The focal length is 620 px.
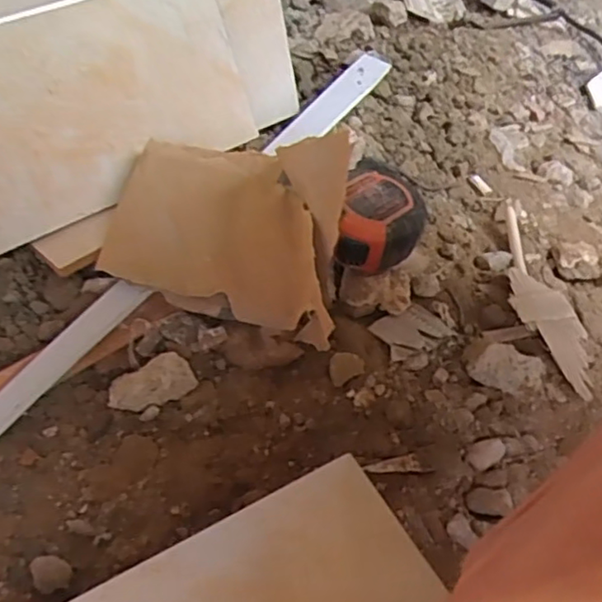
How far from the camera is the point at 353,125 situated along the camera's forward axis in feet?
2.023

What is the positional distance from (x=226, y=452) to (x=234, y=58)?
343 mm

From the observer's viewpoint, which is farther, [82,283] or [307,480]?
[82,283]

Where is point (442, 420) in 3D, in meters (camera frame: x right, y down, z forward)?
(0.093, 0.079, 0.411)

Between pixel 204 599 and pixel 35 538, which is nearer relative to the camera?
pixel 204 599

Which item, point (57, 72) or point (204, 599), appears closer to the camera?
point (204, 599)

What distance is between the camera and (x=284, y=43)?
0.590 meters

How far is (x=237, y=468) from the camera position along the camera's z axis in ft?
1.260

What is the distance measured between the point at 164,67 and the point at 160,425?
0.289m

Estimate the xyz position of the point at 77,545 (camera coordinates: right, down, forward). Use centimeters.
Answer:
(-12.6, 13.8, 35.1)

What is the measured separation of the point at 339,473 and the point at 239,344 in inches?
6.11

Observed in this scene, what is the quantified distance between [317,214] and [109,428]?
192mm

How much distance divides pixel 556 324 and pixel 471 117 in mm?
284

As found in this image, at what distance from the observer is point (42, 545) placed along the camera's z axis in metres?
0.349

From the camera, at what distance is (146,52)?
0.494 metres

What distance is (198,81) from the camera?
527 mm

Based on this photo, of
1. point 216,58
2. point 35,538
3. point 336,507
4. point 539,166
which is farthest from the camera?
point 539,166

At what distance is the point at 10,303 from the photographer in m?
0.456

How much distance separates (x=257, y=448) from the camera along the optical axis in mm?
399

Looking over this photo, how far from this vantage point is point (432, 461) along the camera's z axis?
1.295 ft

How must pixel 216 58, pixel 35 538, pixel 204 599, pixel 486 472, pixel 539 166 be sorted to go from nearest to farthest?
pixel 204 599 → pixel 35 538 → pixel 486 472 → pixel 216 58 → pixel 539 166

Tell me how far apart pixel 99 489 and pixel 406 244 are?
0.860 feet

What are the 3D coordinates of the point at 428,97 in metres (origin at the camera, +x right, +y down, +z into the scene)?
(0.139, -0.222, 0.681)
